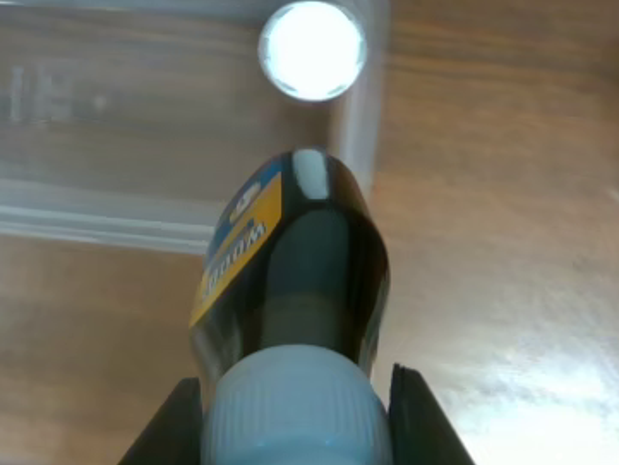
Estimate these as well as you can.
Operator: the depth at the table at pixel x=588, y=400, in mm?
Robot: roughly 371 mm
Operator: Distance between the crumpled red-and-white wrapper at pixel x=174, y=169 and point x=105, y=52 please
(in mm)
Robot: no crumpled red-and-white wrapper visible
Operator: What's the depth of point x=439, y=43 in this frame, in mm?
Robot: roughly 330 mm
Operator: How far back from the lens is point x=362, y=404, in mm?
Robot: roughly 81 mm
